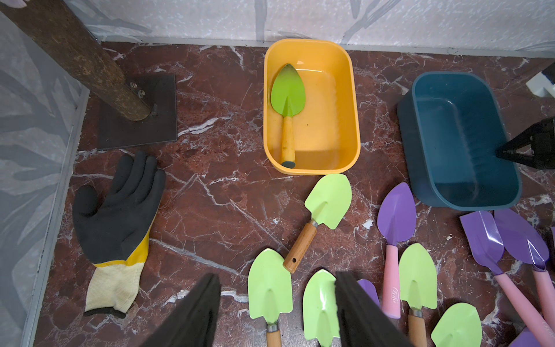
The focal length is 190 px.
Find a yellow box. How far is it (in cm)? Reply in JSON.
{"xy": [326, 133], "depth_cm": 39.6}
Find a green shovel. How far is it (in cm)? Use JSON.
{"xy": [268, 283], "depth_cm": 32.8}
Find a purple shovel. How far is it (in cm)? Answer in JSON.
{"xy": [478, 223], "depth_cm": 37.2}
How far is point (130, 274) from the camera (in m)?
0.32
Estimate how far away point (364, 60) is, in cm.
44.8
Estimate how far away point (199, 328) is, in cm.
7.5
